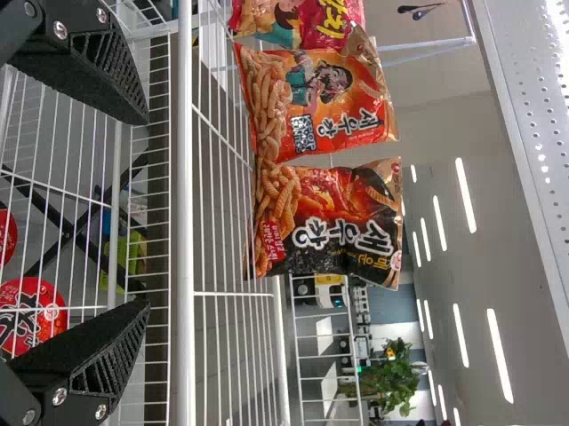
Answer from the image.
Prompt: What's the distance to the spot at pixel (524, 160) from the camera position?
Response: I'd estimate 47.3 cm.

